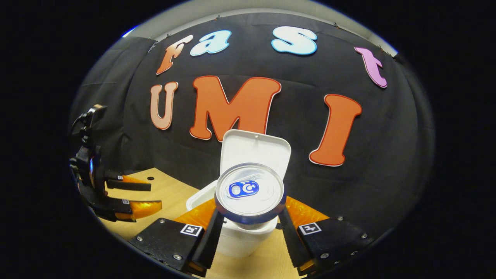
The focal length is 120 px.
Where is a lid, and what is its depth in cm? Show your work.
Position in the image: (248, 146)
Edge pixels: (221, 151), (289, 156)
Span in pixels = sqrt((289 - 221)**2 + (156 - 151)**2) = 68 px
Actual span ~ 18.9 cm
Depth = focal length * actual span / span in pixels = 120 * 18.9 / 68 = 33.4 cm
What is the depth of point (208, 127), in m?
0.474
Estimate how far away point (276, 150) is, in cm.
30.8
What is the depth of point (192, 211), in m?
0.096
